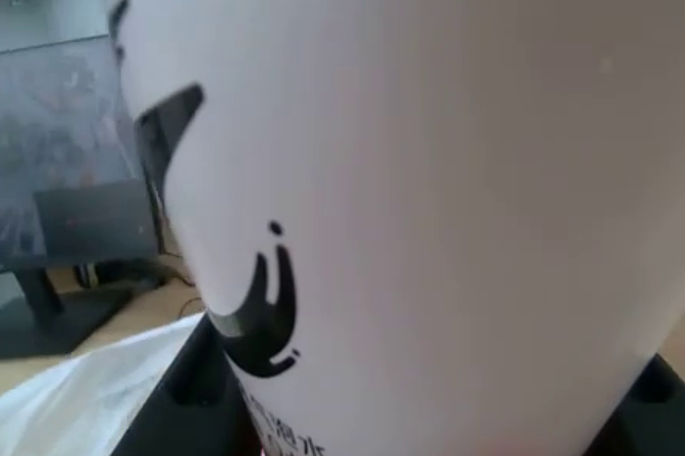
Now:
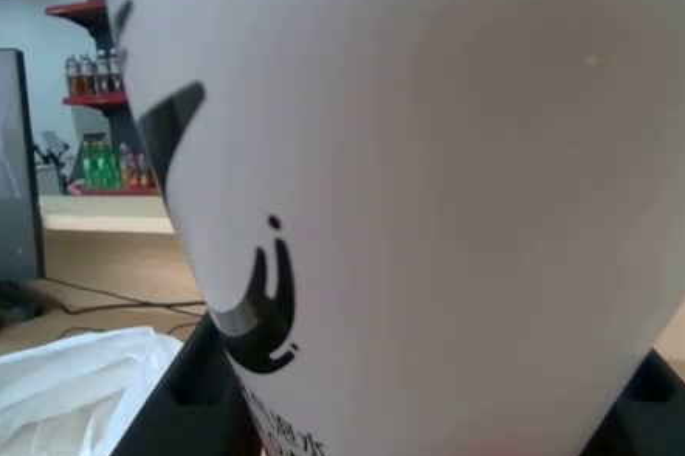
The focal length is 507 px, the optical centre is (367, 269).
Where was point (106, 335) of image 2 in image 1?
hidden
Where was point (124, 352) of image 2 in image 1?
hidden
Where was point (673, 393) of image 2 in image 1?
on the gripper
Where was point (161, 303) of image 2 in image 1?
hidden
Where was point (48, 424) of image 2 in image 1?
hidden
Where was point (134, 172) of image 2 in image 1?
hidden
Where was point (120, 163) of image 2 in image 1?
hidden
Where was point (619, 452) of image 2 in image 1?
on the gripper
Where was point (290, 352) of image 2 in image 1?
on the gripper
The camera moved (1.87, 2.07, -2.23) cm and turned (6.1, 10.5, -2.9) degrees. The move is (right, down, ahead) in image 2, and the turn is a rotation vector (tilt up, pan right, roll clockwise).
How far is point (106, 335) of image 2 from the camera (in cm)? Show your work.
Match in image 1: hidden, so can't triangulate
Depth by eye ≈ 49.0 cm
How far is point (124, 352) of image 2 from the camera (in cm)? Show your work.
Match in image 1: hidden, so can't triangulate
Depth by eye ≈ 49.6 cm
